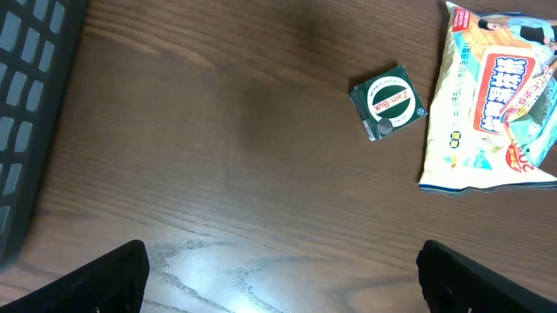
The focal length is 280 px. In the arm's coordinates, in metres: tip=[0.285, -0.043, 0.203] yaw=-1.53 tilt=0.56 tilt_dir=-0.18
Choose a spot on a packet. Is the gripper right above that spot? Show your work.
Packet: at (492, 136)
Going straight down, the gripper lands at: (253, 206)
Gap right in the image: about 0.248 m
Gap up in the image: about 0.075 m
Image right, in the arm's axes = (cos(yaw), sin(yaw)) = (cos(-1.53), sin(-1.53)) = (0.041, -0.999)
Image up, in the arm's axes = (-sin(yaw), cos(yaw)) = (0.999, 0.041)
Move = gap right * image right + gap up * image up = 0.248 * (0.041, -0.999) + 0.075 * (0.999, 0.041) = (0.085, -0.245) m
Target = tip + move = (0.285, -0.043) + (0.085, -0.245) = (0.370, -0.288) m
Distance to move = sqrt(0.085^2 + (-0.245)^2) = 0.259 m
Lined up (within 0.02 m)? 0.259 >= 0.02, so no
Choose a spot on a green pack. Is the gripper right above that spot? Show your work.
Green pack: at (385, 99)
Going straight down, the gripper lands at: (253, 206)
Gap right in the image: about 0.140 m
Gap up in the image: about 0.115 m
Image right, in the arm's axes = (cos(yaw), sin(yaw)) = (cos(-1.53), sin(-1.53)) = (0.041, -0.999)
Image up, in the arm's axes = (-sin(yaw), cos(yaw)) = (0.999, 0.041)
Move = gap right * image right + gap up * image up = 0.140 * (0.041, -0.999) + 0.115 * (0.999, 0.041) = (0.121, -0.135) m
Target = tip + move = (0.285, -0.043) + (0.121, -0.135) = (0.406, -0.178) m
Distance to move = sqrt(0.121^2 + (-0.135)^2) = 0.181 m
Lined up (within 0.02 m)? 0.181 >= 0.02, so no
